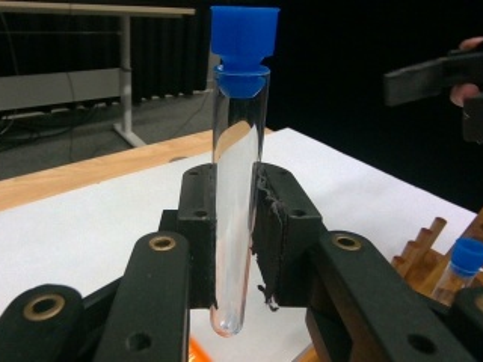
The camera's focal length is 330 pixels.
If I crop a thin strip at a time from the right side, which of the blue cap at (471, 252) or the blue-capped test tube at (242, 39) stays in the picture longer? The blue-capped test tube
If the blue-capped test tube's image x-coordinate (increasing rightward) were mistakenly reported using the blue cap at (471, 252)'s, would the value be too small or too large? Too large
If an editor dragged the two together until they overlapped, respecting occlusion by depth, which of the blue-capped test tube or the blue cap at (471, 252) would stay fully visible? The blue-capped test tube
If y increases upward from the bottom of the image, is the y of the blue cap at (471, 252) minus the y of the blue-capped test tube negative or positive? Negative
Sorting by position in the frame with the lowest in the image listed first, which of the blue-capped test tube or the blue cap at (471, 252) comes first? The blue cap
